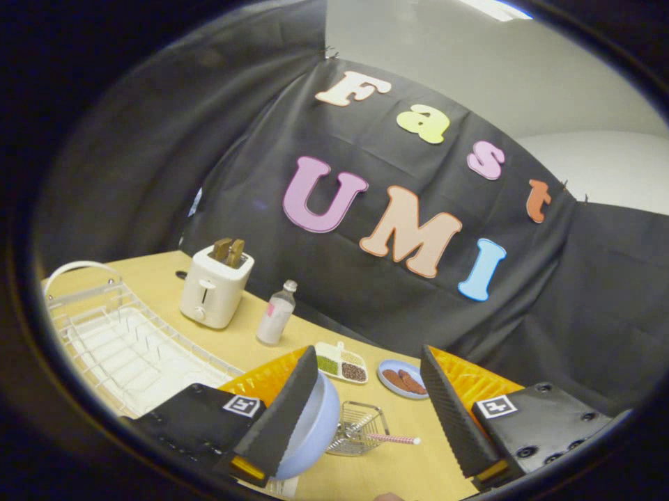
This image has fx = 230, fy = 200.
Please give distance of the spot at (364, 228) from the spot at (398, 270). (Unit: meters) Just the number.
0.23
distance from the spot at (441, 110) to the spot at (282, 193) (meters)? Just the number.
0.94
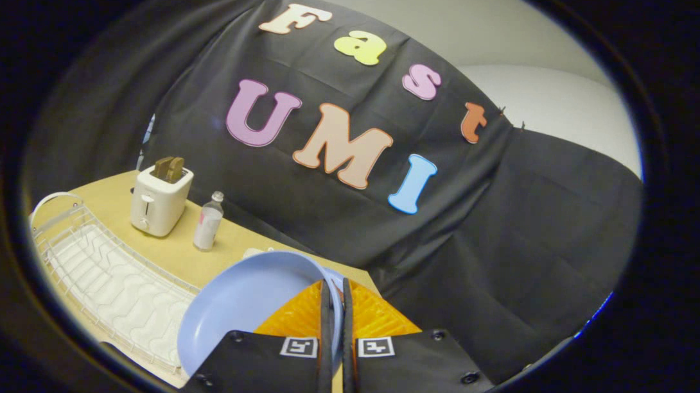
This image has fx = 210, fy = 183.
Please give distance of the spot at (180, 136) from the spot at (420, 84). (Unit: meters) Just the number.
1.20
distance from the spot at (309, 160) to the spot at (405, 86) (meters)? Just the number.
0.64
